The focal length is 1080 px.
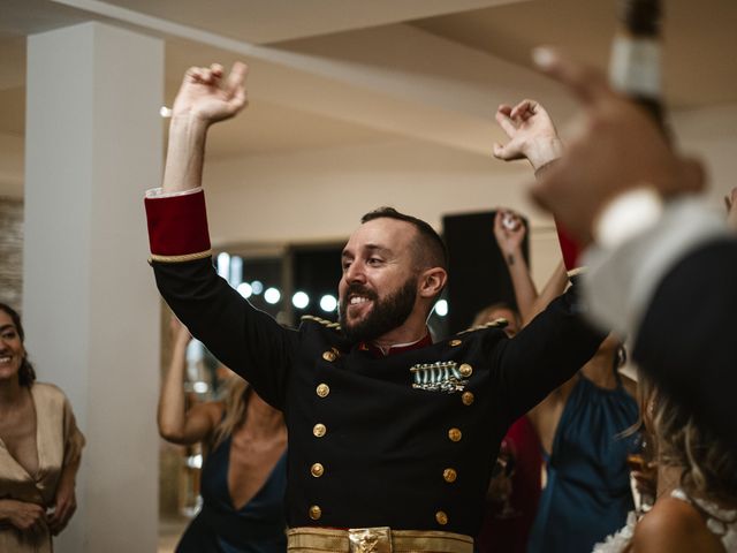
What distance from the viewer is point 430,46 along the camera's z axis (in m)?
5.53

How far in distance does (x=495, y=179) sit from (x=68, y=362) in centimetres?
459

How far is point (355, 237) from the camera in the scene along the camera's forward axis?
2.36 metres

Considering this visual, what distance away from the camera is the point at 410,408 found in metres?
2.10

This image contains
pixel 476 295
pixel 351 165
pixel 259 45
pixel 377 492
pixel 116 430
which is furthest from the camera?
pixel 351 165

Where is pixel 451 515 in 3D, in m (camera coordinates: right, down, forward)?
(0.16, 0.46, 2.09)

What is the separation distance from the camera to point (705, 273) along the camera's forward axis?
2.70 ft

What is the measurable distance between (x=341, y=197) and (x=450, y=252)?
1.59 meters

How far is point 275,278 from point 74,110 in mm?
5263

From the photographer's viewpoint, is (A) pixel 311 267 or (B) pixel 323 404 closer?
(B) pixel 323 404

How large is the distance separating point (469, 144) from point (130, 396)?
11.1ft

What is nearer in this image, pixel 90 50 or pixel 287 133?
pixel 90 50

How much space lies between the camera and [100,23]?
4.05 m

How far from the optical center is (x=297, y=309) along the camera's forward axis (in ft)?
29.9

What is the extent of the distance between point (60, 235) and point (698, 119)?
4754 millimetres

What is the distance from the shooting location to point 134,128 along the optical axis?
4.07 m

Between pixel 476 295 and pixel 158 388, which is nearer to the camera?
pixel 158 388

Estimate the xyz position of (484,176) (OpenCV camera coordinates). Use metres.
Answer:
(0.85, -0.73, 7.93)

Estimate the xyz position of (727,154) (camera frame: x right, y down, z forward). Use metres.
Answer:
(2.35, -0.80, 7.07)

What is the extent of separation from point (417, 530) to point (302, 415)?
1.09 ft

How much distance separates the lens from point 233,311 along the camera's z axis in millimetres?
2096

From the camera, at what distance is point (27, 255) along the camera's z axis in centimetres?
409

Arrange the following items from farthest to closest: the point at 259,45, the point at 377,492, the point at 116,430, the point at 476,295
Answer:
the point at 476,295
the point at 259,45
the point at 116,430
the point at 377,492
